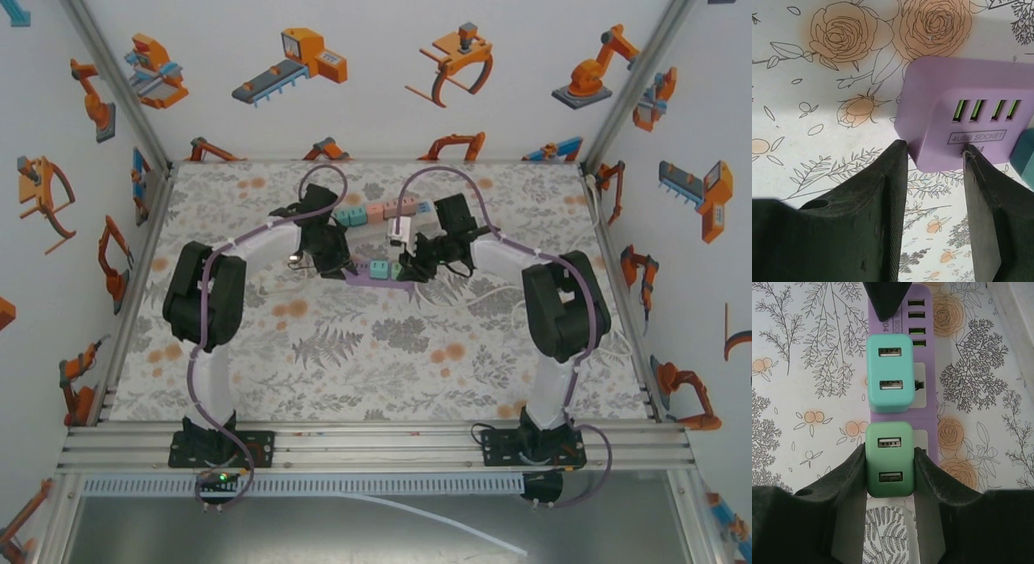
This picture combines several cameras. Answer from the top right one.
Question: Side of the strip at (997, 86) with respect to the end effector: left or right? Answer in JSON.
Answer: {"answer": "right"}

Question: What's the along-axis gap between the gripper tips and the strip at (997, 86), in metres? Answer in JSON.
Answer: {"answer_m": 0.015}

